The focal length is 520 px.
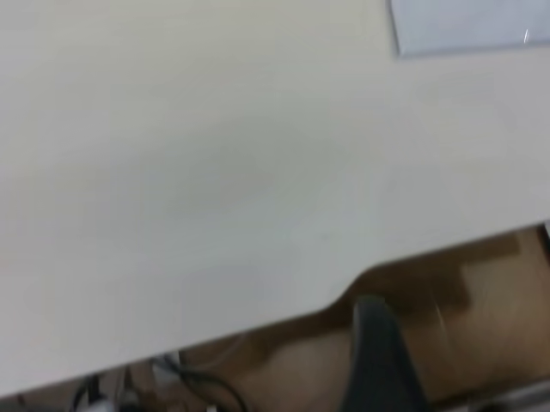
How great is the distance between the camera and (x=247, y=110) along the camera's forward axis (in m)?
0.487

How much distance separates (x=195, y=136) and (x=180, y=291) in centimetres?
14.1

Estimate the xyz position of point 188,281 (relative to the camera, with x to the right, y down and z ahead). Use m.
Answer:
(-0.077, 0.058, 0.442)

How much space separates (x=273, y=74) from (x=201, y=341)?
25.2 centimetres

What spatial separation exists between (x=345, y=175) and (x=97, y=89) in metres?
0.240

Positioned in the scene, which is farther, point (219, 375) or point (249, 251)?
point (219, 375)

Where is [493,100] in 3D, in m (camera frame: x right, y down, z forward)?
(0.198, -0.104, 0.495)

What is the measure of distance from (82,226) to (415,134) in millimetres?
307

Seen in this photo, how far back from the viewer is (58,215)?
45.5cm

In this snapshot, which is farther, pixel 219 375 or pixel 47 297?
pixel 219 375

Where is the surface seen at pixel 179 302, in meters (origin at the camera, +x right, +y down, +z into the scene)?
(-0.084, 0.075, 0.437)

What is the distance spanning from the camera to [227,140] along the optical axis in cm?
47.8

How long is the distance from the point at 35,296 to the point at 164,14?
0.285m

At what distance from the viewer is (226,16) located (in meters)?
0.512

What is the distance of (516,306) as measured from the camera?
1266 mm

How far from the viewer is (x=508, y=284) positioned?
4.183 ft

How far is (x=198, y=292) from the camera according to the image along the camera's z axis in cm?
44.0

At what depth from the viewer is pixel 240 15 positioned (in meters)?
0.513

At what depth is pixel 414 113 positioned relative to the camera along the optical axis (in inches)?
19.30

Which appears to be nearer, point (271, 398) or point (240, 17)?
point (240, 17)

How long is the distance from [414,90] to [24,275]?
1.249 ft
